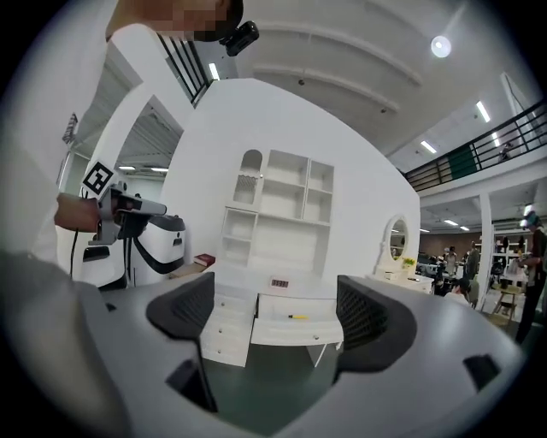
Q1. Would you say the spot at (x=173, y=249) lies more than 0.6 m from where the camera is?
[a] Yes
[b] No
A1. a

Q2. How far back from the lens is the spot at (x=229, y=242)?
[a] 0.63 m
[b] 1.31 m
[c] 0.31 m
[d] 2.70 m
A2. b

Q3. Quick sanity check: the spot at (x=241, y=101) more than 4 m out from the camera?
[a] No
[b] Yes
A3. a

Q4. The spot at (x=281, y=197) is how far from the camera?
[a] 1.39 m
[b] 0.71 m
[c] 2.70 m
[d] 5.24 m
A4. a

